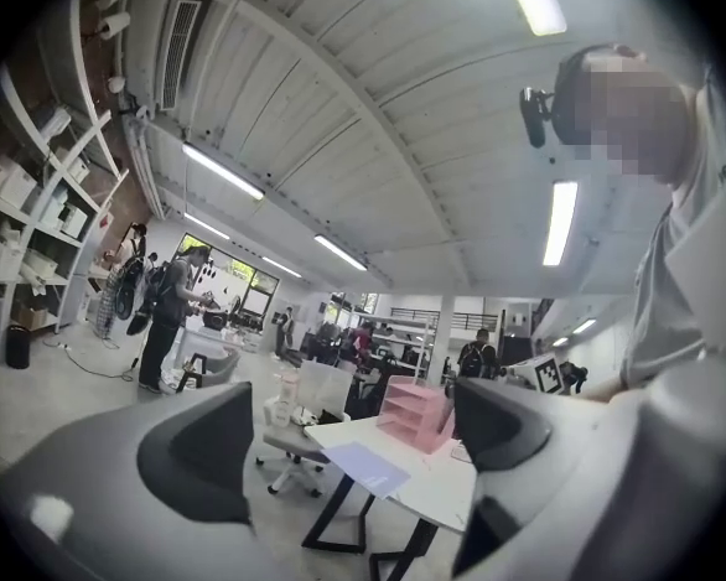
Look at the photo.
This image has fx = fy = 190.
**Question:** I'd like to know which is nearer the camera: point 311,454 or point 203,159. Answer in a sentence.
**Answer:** Checking point 311,454 against point 203,159, the one with less depth is point 311,454.

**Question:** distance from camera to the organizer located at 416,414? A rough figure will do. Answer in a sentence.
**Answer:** The camera's distance to the organizer located at 416,414 comes out to 77 cm.

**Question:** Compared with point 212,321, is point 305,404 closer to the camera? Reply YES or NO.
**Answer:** YES

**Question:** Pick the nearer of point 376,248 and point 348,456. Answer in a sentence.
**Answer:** Of the two, point 376,248 and point 348,456, the one nearest the camera is point 348,456.

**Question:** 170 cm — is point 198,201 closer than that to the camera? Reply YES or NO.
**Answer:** NO

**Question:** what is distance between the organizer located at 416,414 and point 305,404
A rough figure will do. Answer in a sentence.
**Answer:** In the real scene, the organizer located at 416,414 and point 305,404 are separated by 97 cm, point to point.

